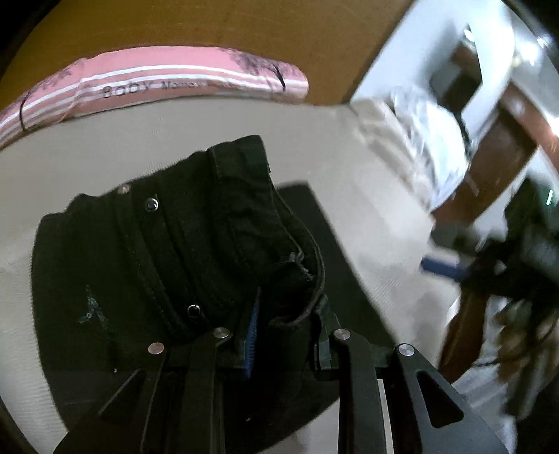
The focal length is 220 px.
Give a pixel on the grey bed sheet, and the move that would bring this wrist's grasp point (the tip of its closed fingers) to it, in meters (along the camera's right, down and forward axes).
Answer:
(349,167), offset (0.132, -0.166, 0.251)

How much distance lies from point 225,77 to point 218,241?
15.84 inches

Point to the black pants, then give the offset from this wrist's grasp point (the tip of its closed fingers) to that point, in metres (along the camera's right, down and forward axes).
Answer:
(182,251), offset (-0.056, -0.026, -0.016)

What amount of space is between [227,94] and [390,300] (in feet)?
1.58

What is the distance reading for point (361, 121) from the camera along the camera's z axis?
0.72m

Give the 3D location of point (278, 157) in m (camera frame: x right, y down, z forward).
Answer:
(-0.004, -0.116, 0.305)

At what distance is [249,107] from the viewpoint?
39.4 centimetres

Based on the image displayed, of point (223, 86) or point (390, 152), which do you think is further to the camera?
point (390, 152)

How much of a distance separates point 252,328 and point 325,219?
0.614 ft

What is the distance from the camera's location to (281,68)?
429mm

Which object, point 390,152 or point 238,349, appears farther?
point 390,152

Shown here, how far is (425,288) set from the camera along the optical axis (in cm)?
25.5

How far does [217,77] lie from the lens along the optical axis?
0.33m

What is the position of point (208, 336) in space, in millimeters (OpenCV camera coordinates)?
(-28, 39, 73)

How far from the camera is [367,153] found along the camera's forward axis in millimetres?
486

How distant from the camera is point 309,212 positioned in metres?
0.24

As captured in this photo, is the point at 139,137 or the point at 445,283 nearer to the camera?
the point at 139,137

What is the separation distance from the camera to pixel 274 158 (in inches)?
11.78
